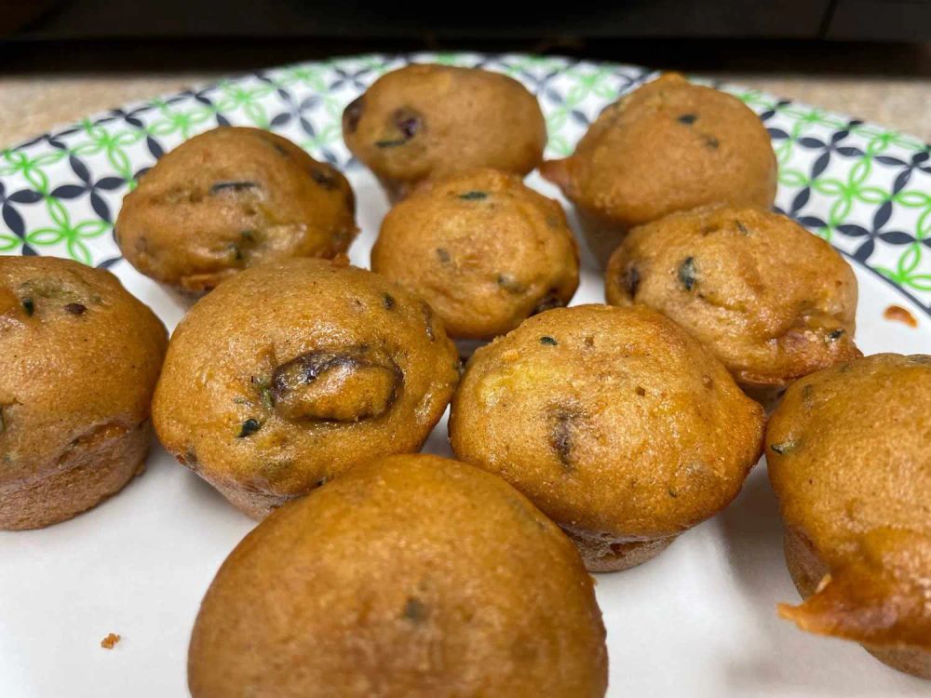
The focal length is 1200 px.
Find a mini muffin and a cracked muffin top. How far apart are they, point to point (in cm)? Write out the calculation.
Mini muffin: at (609, 428), depth ~ 18.3 cm
Cracked muffin top: at (301, 379), depth ~ 18.6 cm
Offset across the image ~ 4.8 cm
Depth offset = 18.6 - 18.3 = 0.3 cm
Distance = sqrt(offset across the image**2 + depth offset**2) = sqrt(4.8**2 + 0.3**2) = 4.8 cm
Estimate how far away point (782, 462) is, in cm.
18.6
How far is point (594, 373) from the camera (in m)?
0.188
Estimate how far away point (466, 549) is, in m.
0.161
